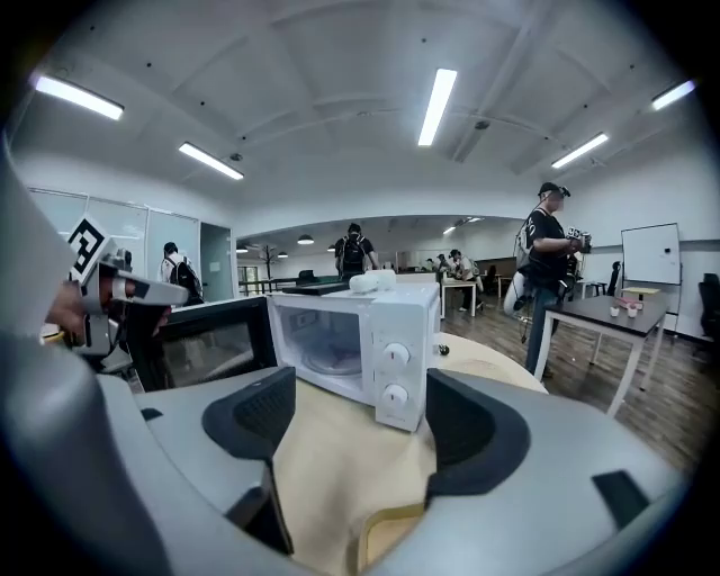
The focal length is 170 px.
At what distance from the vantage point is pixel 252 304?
0.41 metres

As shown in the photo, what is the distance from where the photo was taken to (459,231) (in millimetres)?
4858

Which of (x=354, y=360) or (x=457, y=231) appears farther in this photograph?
(x=457, y=231)

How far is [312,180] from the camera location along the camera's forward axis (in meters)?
3.25

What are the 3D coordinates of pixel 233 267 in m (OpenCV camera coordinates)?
(-3.039, -0.461, 3.483)

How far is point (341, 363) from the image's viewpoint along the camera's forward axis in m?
0.45

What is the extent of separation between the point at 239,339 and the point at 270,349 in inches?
3.87

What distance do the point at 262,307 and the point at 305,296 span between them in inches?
6.60

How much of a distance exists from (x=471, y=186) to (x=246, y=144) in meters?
4.11

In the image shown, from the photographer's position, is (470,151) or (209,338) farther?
(470,151)

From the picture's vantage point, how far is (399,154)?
296.2 centimetres

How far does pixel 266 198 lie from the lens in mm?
3402

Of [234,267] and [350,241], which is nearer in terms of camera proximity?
[350,241]

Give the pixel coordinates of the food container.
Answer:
[388, 546]

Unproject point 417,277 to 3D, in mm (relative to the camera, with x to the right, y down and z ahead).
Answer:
(1070, -171, 3078)

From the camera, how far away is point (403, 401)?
231 mm

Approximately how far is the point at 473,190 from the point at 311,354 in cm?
414.2

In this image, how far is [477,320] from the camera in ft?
9.85
